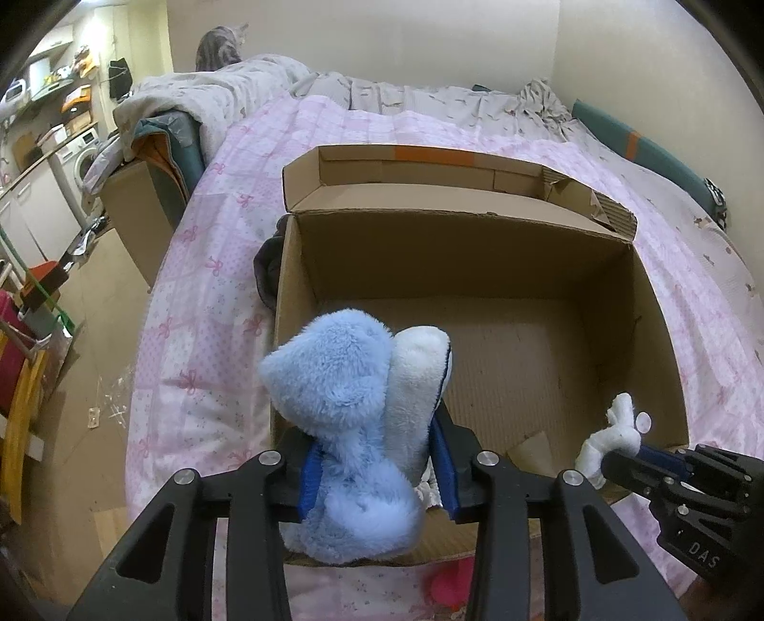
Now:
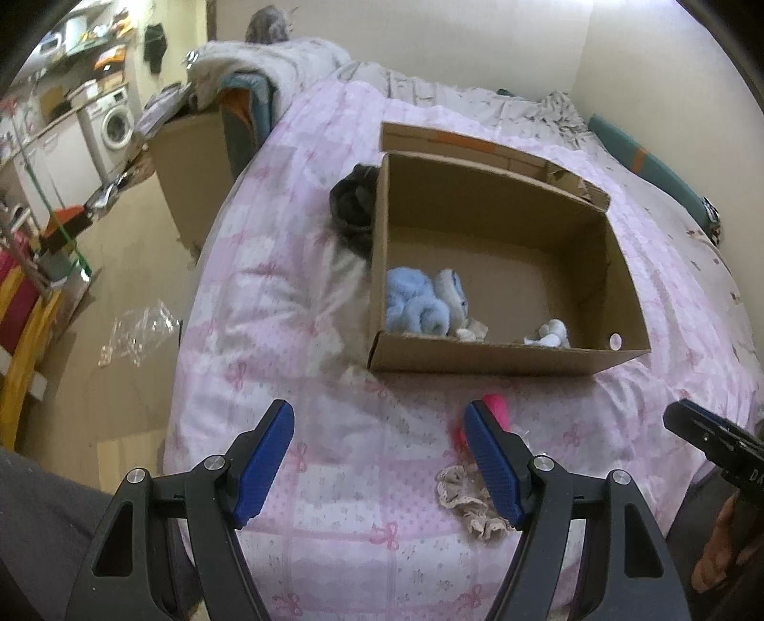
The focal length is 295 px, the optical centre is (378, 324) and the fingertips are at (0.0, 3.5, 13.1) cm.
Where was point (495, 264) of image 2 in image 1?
[485, 334]
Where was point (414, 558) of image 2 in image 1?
out of view
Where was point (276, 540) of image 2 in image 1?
out of view
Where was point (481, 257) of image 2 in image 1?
[465, 329]
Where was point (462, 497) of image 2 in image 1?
out of view
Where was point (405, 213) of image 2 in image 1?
[348, 283]
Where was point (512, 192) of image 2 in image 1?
[498, 235]
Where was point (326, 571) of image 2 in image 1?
out of view
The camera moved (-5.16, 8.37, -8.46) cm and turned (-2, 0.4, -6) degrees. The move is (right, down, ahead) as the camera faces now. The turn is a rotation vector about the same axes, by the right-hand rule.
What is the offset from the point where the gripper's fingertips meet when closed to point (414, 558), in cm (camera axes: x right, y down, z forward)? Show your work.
In image 1: out of view, so can't triangulate
Depth by eye ≈ 15.4 cm
Right of the camera ≈ 2.5 cm
Down from the camera ≈ 16.1 cm
From the fingertips = (right, down, depth) - fingertips = (2.5, 16.1, 15.4) - (0.0, 3.5, 13.1) = (2.5, 12.6, 2.3) cm
Between the fingers? no
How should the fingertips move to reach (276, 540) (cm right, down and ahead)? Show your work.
In image 1: out of view, so can't triangulate
Depth by eye ≈ 15.1 cm
Right of the camera ≈ -6.9 cm
Down from the camera ≈ 14.7 cm
From the fingertips = (right, down, depth) - fingertips = (-6.9, 14.7, 15.1) - (0.0, 3.5, 13.1) = (-6.9, 11.2, 2.0) cm
Between the fingers? no
